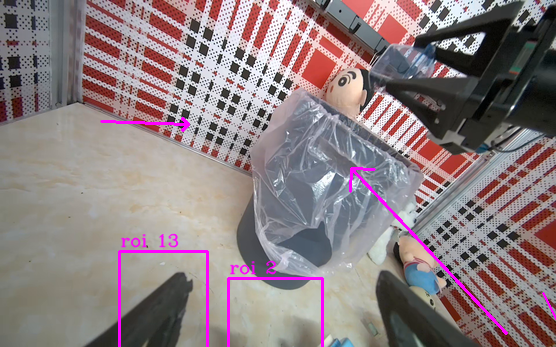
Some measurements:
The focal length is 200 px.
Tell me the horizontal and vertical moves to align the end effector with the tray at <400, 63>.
right by 13.4 cm and up by 9.1 cm
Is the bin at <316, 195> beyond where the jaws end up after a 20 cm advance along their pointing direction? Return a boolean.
false
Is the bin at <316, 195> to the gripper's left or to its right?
right
